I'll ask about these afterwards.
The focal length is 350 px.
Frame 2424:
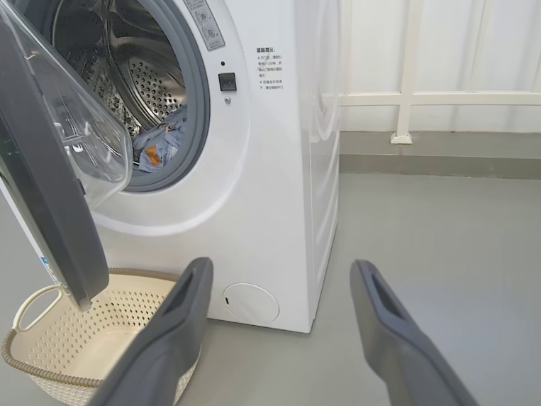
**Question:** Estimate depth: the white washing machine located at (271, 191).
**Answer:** 0.479 meters

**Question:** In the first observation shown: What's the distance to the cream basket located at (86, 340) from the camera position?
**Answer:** 0.652 meters

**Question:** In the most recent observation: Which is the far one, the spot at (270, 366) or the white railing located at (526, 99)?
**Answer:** the white railing located at (526, 99)

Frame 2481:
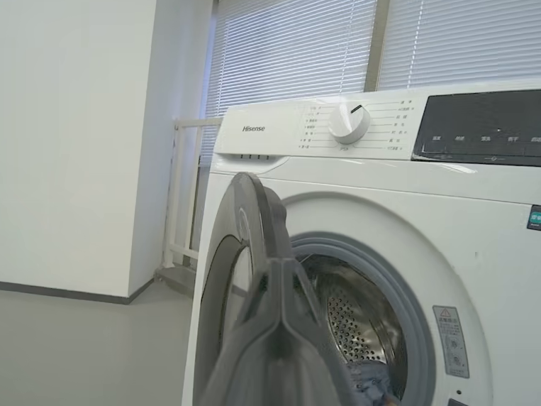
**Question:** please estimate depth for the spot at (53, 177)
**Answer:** 1.471 meters

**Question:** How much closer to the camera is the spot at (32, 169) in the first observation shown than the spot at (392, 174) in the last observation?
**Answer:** 0.173 meters

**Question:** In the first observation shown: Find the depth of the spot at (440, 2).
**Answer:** 1.023 meters

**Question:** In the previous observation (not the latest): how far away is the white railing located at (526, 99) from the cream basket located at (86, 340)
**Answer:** 1.348 meters

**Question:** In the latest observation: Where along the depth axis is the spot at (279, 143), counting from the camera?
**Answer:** 0.508 meters

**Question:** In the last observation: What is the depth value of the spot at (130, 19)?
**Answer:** 1.383 meters

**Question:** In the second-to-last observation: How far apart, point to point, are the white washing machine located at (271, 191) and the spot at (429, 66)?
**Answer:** 0.916 meters

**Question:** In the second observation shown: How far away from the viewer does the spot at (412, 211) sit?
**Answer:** 0.394 meters

